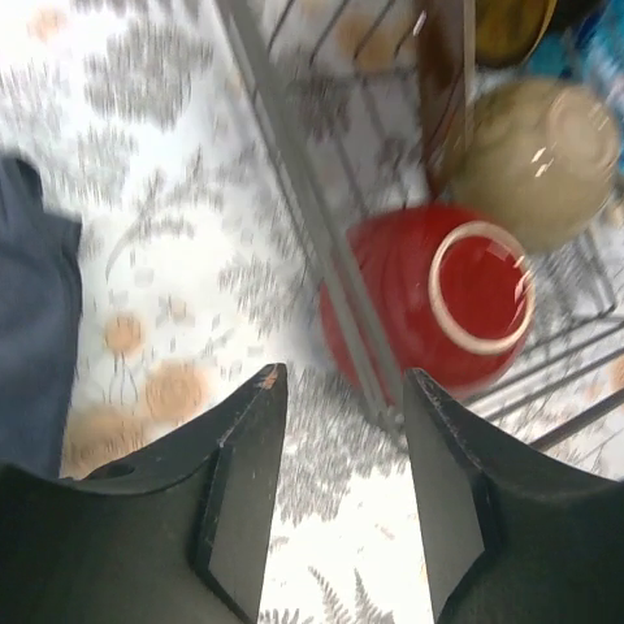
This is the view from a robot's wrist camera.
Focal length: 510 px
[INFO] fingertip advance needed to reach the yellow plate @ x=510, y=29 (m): 0.23
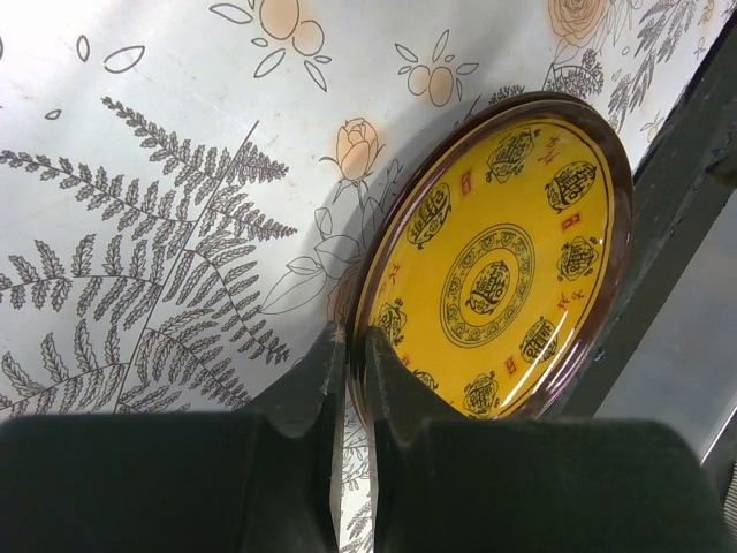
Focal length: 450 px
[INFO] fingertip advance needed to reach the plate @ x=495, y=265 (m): 0.04
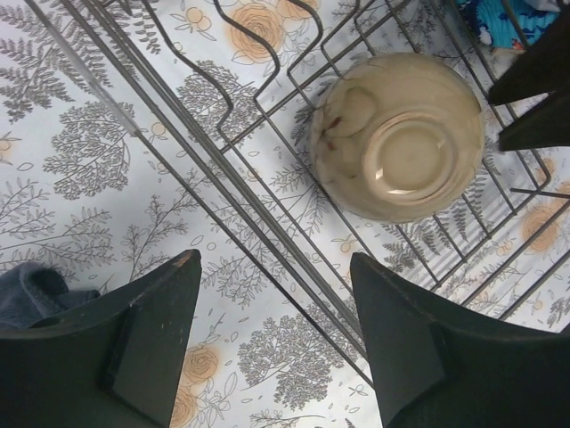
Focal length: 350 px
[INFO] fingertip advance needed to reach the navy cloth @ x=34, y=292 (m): 0.02
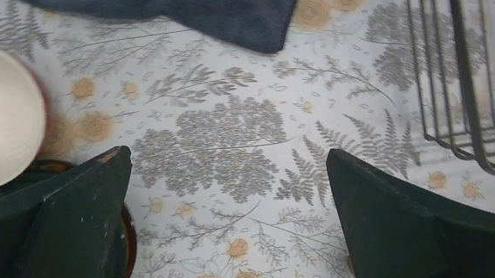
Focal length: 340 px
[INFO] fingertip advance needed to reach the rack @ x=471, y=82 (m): 0.08
